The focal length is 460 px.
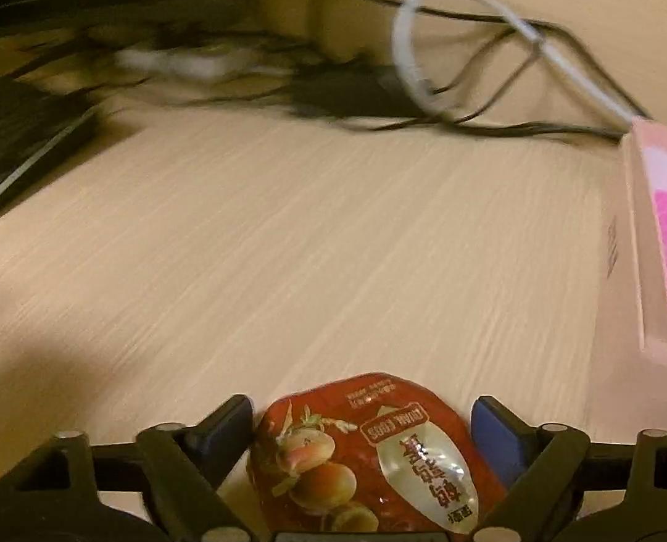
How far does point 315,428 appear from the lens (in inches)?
4.37

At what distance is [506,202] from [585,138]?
13.9 centimetres

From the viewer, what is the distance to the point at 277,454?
0.355ft

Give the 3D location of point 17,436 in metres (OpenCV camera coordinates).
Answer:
(-0.119, 0.059, 0.136)

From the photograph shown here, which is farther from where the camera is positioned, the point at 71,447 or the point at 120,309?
the point at 120,309

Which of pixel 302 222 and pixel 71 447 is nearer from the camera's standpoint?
pixel 71 447

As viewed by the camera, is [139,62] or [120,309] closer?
[120,309]

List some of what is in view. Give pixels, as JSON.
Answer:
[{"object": "red snack pouch", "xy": [367, 458]}]

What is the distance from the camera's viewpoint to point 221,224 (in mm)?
226

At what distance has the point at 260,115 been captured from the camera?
1.088 feet

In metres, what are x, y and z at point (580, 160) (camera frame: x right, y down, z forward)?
(0.175, -0.081, 0.291)

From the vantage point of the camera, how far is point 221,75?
400mm

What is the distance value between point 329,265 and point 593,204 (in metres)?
0.172

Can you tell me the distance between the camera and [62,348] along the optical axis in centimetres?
16.6

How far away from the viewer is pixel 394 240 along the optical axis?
0.217 m

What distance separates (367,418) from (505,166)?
220 millimetres

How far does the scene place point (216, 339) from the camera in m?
0.172

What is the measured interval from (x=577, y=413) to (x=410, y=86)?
270 millimetres
